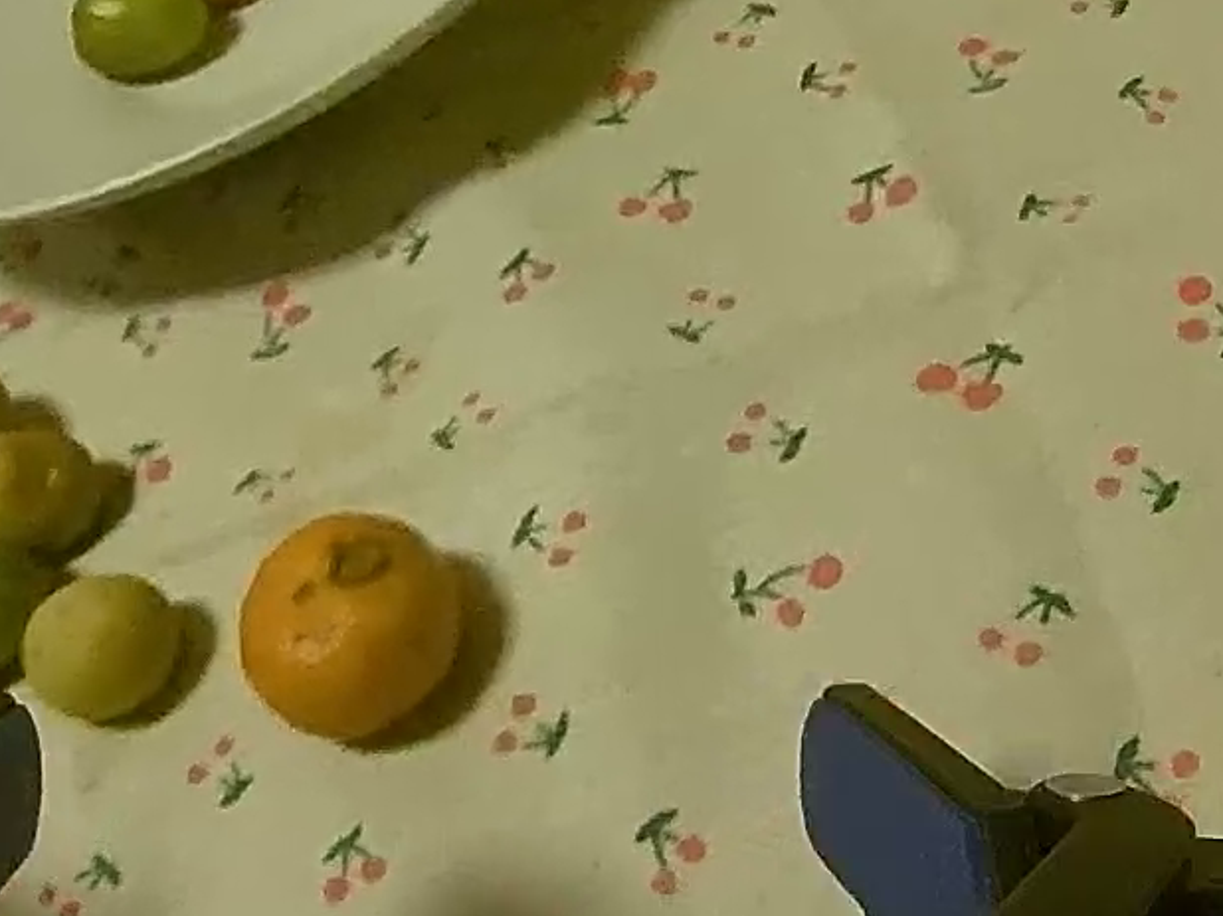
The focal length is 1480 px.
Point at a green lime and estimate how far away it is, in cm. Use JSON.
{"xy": [141, 22], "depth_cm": 36.6}
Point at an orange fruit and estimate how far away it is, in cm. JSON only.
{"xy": [349, 620], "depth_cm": 21.6}
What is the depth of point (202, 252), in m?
0.327
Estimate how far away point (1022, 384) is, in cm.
22.3
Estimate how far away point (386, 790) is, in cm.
22.1
